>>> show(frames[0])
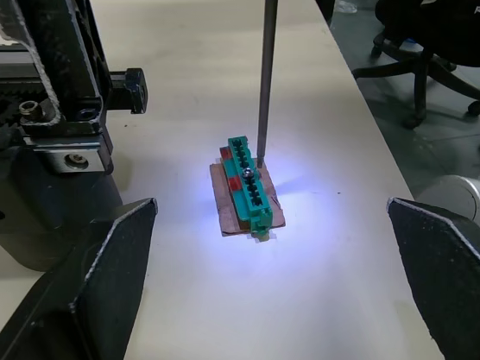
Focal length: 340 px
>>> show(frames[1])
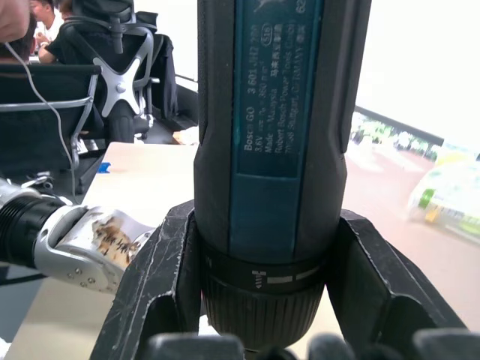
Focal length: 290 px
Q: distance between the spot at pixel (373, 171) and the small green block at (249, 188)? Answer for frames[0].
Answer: Roughly 0.069 m.
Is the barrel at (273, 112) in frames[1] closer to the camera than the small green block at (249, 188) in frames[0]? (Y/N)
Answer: Y.
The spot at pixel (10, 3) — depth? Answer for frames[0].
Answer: Roughly 0.065 m.
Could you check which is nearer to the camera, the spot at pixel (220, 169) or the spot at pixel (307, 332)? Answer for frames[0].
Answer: The spot at pixel (307, 332).
